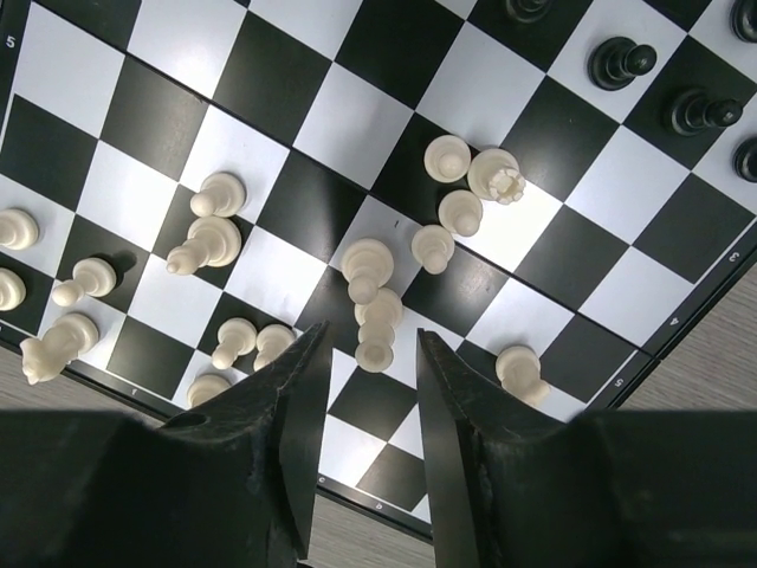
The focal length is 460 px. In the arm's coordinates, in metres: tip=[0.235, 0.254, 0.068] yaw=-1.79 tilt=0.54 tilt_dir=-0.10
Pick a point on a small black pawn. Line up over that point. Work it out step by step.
Small black pawn: at (619, 59)
Spot straight below the gripper: (372, 336)
Error right in the picture ~ 0.072 m
Error up in the picture ~ 0.085 m
Picture right, in the arm's axes = (cos(yaw), sin(yaw)) = (cos(-1.79), sin(-1.79)) = (-0.217, -0.976)
Picture up, in the arm's axes = (-sin(yaw), cos(yaw)) = (0.976, -0.217)
Move = error right * picture right + error up * picture up = 0.072 * (-0.217, -0.976) + 0.085 * (0.976, -0.217) = (0.067, -0.089) m
Goal = tip + move = (0.235, 0.254) + (0.067, -0.089) = (0.302, 0.165) m
Length of the move = sqrt(0.067**2 + (-0.089)**2) = 0.111 m
Lined up already (within 0.02 m)? 0.111 >= 0.02, so no
